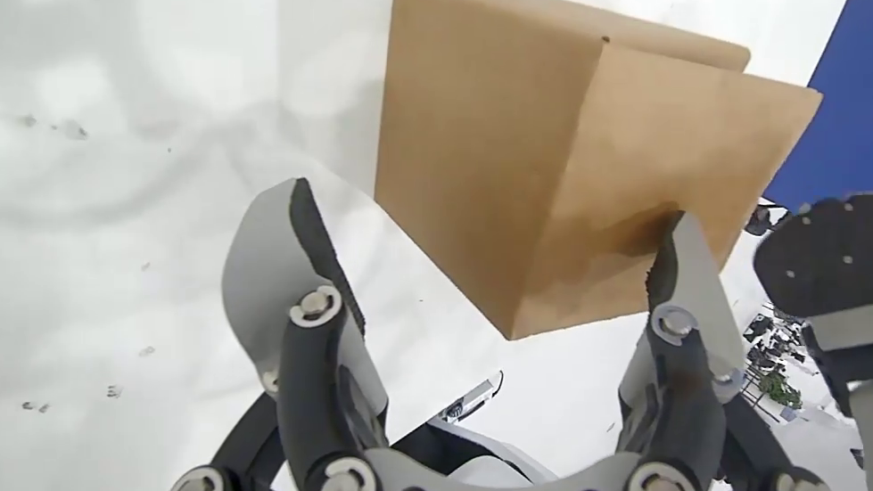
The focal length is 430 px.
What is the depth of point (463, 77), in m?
0.111
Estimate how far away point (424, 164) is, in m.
0.131
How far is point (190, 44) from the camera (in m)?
0.104
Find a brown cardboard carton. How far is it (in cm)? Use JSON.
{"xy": [476, 134], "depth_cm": 11.0}
